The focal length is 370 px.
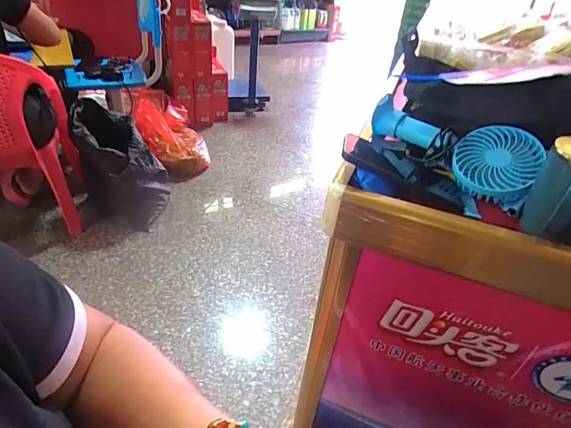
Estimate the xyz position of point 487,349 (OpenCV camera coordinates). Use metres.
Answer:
(0.263, 0.177, 0.478)

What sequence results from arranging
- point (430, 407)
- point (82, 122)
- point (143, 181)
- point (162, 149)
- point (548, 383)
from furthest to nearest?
point (162, 149) → point (143, 181) → point (82, 122) → point (430, 407) → point (548, 383)

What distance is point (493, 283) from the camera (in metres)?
0.411

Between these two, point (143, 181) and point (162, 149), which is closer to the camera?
point (143, 181)

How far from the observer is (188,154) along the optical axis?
1.512 meters

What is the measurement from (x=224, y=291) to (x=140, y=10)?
998mm

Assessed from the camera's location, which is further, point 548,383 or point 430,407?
point 430,407

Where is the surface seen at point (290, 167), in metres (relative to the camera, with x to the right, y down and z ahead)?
(0.021, -0.213, 1.672)

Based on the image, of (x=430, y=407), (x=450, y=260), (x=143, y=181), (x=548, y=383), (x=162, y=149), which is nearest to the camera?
(x=450, y=260)

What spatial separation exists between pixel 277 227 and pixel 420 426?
34.83 inches

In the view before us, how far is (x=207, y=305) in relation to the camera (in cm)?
109.9

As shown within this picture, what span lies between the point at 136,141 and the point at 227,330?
0.682m

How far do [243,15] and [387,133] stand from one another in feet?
4.485

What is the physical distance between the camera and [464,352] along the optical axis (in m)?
0.496

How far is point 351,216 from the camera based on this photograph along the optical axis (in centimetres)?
42.4

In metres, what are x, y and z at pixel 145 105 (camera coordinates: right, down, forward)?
(-0.548, -0.424, 1.432)

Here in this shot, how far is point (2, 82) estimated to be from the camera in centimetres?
91.5

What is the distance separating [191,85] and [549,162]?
1.520m

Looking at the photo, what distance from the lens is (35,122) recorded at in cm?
114.0

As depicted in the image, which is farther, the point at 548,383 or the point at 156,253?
the point at 156,253

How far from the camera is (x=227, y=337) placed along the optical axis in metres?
1.029

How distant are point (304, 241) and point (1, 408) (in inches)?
47.19

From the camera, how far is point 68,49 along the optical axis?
126.6cm
